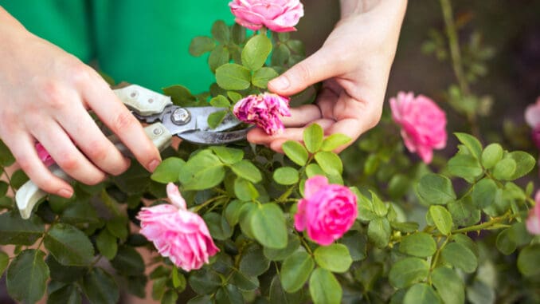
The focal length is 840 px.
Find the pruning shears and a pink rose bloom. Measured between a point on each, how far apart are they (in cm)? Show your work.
Pruning shears: at (155, 131), depth ≈ 70.6 cm
Pink rose bloom: at (178, 231), depth ≈ 61.2 cm
Difference in the image plane ≈ 8.1 cm
Depth difference = 70.6 − 61.2 = 9.4 cm
Distance = √(difference in the image plane² + depth difference²) = √(8.1² + 9.4²) = 12.4 cm
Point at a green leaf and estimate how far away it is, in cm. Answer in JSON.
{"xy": [69, 245], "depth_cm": 71.3}
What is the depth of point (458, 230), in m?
0.687
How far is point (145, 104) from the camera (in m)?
0.709
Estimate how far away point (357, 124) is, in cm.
74.2
